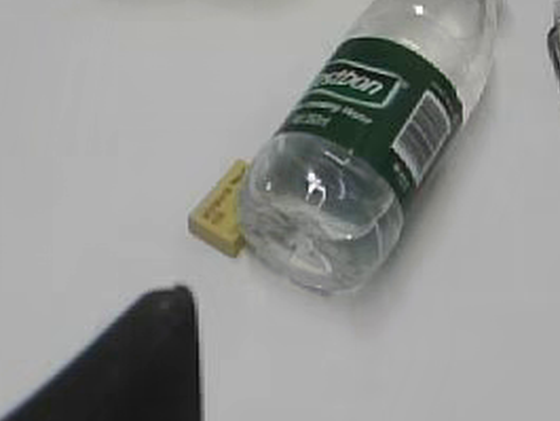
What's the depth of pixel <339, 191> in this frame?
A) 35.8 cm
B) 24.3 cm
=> A) 35.8 cm
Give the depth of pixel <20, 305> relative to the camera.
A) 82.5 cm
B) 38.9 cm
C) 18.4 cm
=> B) 38.9 cm
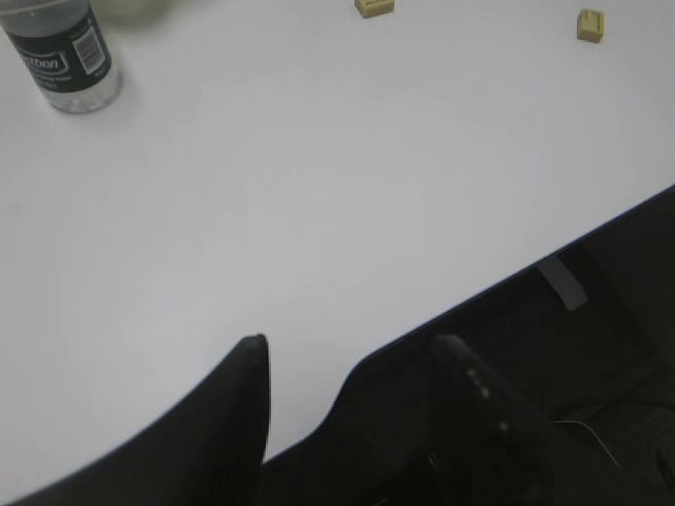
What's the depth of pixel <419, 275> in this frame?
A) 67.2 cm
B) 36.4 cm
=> B) 36.4 cm
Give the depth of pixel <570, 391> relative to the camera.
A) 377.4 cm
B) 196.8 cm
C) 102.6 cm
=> C) 102.6 cm
